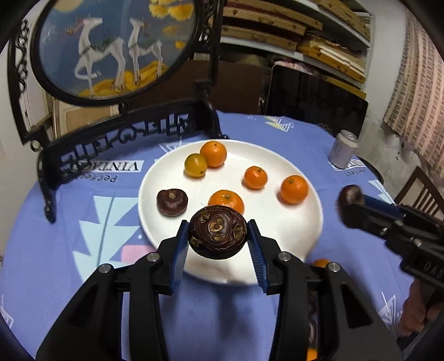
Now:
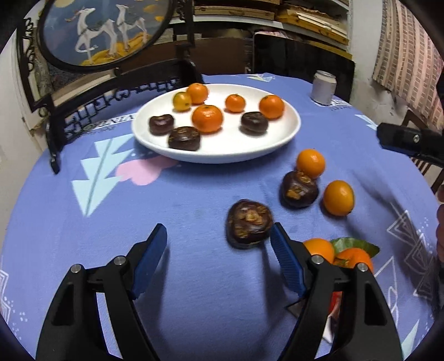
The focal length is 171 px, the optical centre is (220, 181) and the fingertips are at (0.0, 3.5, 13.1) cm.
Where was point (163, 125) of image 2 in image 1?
[174, 208]
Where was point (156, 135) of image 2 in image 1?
[166, 216]
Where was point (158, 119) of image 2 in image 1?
[169, 197]
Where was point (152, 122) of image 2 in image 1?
[162, 198]
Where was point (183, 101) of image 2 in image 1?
[197, 168]
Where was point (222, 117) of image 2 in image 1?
[242, 207]
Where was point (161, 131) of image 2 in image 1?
[172, 213]
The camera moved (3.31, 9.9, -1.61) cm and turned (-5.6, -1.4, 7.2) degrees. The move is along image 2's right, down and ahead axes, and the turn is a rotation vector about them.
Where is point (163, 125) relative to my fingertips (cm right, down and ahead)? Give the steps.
Same point in image 1: (174, 208)
Lens distortion: too large to triangulate
Depth ≈ 22.5 cm
Right of the camera ≈ -8.1 cm
Down from the camera ≈ -8.0 cm
Offset = (right, down, depth) − fingertips = (-8.1, -8.0, 22.5) − (0.0, 3.5, 13.1) = (-8.1, -11.5, 9.4) cm
Is that point where the fingertips would close? no
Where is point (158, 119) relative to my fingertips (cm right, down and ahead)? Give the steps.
Same point in image 1: (169, 197)
Lens distortion: too large to triangulate
Depth ≈ 22.7 cm
Right of the camera ≈ -9.0 cm
Down from the camera ≈ -9.0 cm
Offset = (right, down, depth) − fingertips = (-9.0, -9.0, 22.7) − (0.0, 3.5, 13.1) = (-9.0, -12.5, 9.6) cm
Is that point where the fingertips would close? no
